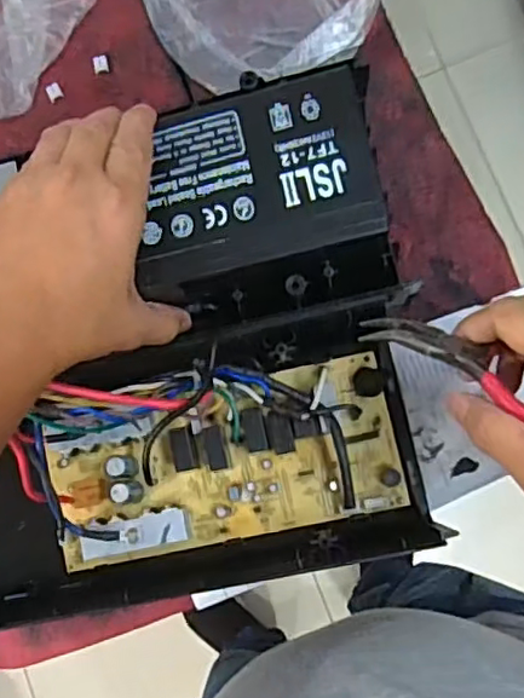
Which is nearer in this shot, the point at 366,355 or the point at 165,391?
the point at 165,391

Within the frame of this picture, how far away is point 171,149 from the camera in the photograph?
0.389m

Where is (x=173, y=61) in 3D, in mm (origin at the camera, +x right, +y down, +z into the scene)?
(-66, -210, 534)

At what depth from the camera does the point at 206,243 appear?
0.382m

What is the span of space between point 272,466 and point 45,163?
0.239m

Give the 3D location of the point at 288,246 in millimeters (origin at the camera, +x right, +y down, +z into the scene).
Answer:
(13, -53, 379)

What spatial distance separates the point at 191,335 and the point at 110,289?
96 mm

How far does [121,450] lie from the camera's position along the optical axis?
1.580 feet

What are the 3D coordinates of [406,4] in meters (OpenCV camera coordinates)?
(0.272, -0.661, 1.454)

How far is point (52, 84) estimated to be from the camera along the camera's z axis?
53.6 cm

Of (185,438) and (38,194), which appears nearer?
(38,194)

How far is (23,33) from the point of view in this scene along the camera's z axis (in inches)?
21.30

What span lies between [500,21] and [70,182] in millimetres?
1333

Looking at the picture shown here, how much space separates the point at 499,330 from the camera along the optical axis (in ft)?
1.155

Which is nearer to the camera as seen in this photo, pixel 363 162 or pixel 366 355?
pixel 363 162

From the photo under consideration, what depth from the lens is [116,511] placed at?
0.472 metres

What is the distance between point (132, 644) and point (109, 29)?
3.700ft

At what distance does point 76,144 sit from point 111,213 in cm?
4.4

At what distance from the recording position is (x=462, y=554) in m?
1.237

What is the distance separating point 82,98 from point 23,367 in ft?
1.006

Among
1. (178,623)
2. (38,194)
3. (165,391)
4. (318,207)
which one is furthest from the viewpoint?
(178,623)

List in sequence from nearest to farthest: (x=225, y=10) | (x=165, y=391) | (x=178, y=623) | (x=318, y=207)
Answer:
(x=318, y=207) → (x=165, y=391) → (x=225, y=10) → (x=178, y=623)

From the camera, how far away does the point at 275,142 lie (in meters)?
0.385
